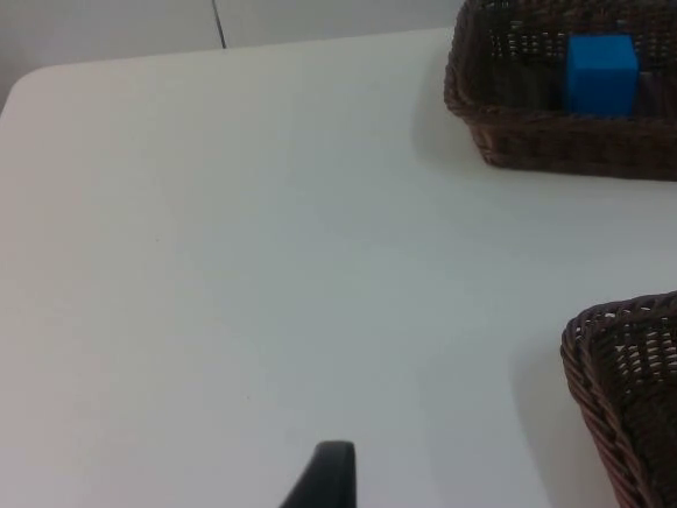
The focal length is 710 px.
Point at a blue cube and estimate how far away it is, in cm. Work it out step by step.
Position in the image: (603, 71)
Edge pixels: (565, 73), (637, 77)
Span in the image = √((637 − 565)² + (77 − 73)²) = 72 px
True span ≈ 5.6 cm
Distance from the camera = focal length × true span / span in the image = 710 × 5.6 / 72 = 55.2 cm
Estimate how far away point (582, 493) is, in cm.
9.5
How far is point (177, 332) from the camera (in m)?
0.51
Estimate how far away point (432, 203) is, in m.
0.58
